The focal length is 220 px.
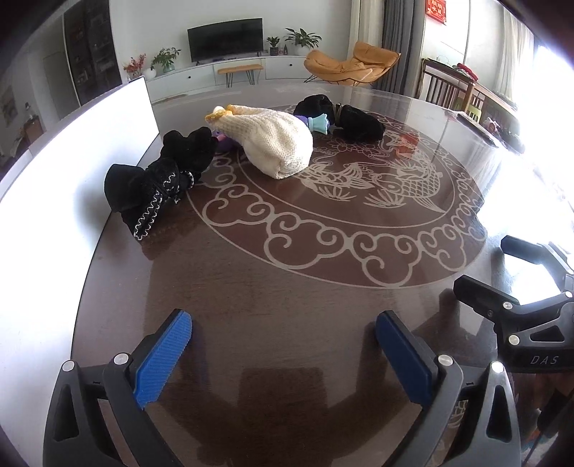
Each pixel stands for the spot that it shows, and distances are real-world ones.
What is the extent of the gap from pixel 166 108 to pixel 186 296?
0.455 m

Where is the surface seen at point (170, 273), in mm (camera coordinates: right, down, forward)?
(-74, 16, 135)

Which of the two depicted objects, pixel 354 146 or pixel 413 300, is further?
pixel 354 146

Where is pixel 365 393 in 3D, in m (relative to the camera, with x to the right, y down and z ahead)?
(0.044, 0.075, 0.092)

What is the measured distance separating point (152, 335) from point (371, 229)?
15.5 cm

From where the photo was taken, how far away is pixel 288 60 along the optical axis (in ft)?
6.190

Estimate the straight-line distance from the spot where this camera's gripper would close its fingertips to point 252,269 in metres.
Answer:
0.030

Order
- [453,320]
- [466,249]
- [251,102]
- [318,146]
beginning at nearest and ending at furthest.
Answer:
[453,320], [466,249], [318,146], [251,102]

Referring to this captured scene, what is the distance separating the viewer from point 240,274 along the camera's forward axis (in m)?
0.134

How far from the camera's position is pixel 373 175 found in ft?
0.643

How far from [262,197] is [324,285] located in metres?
0.088

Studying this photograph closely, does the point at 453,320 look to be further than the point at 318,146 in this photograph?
No

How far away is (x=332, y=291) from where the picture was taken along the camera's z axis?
0.128 meters

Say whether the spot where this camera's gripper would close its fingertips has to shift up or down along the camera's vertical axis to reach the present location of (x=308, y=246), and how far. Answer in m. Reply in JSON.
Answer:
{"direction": "up", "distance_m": 0.037}

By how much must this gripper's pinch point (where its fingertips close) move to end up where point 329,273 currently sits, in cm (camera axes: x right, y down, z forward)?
(2.9, -2.0, 0.4)

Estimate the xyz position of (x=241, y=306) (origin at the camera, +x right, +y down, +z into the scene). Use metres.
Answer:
(-0.023, 0.032, 0.123)

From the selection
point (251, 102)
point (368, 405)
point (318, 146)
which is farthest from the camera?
point (251, 102)

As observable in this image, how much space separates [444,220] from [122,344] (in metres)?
0.271

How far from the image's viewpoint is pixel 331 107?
0.737 feet

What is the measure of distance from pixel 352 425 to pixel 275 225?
5.36 inches

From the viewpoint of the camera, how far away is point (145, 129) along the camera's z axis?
0.232m

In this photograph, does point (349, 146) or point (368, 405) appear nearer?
point (368, 405)

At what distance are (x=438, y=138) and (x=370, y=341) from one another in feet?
1.237

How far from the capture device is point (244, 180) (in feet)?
0.616

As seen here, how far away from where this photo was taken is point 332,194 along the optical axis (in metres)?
0.177

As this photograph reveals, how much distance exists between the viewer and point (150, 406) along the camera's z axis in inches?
3.34

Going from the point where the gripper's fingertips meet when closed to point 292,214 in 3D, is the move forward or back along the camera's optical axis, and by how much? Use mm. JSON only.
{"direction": "forward", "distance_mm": 32}
